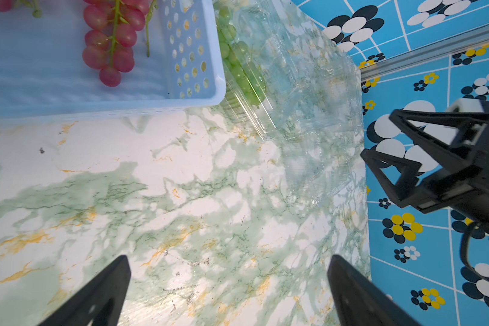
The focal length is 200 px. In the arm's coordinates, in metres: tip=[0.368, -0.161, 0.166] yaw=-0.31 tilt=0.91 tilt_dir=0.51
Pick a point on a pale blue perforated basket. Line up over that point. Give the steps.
Pale blue perforated basket: pixel (5, 67)
Going straight down, the gripper lands at: (128, 221)
Offset right in the image ≈ -0.100 m
Offset up in the image ≈ 0.120 m
Image right, in the arm's axes = (cos(yaw), sin(yaw)) = (cos(-0.31), sin(-0.31)) = (0.952, -0.305)
Image up, in the arm's axes = (-sin(yaw), cos(yaw)) = (0.305, 0.952)
Move = offset right × image right + offset up × image up = -0.100 × (0.952, -0.305) + 0.120 × (0.305, 0.952) = (-0.059, 0.145) m
Goal = tip + move = (0.368, -0.161) + (-0.059, 0.145) = (0.309, -0.016) m
Length of the move = √((-0.059)² + 0.145²) = 0.157 m
Lined up to begin with (within 0.02 m)? 0.157 ≥ 0.02, so no
